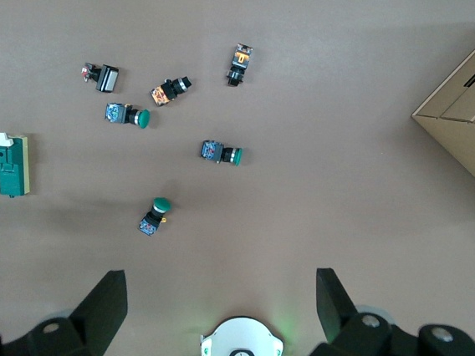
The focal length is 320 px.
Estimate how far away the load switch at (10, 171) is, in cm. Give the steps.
Physical size ≈ 12.8 cm
Edge pixels: (8, 135), (12, 197)
Size in the image = √((12 - 8)² + (197 - 135)²) = 62 px
Depth = focal length · physical size / size in the image = 320 · 12.8 / 62 = 66.1 cm
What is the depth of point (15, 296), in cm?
73.7
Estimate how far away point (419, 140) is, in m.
0.659
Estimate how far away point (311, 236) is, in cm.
70.1
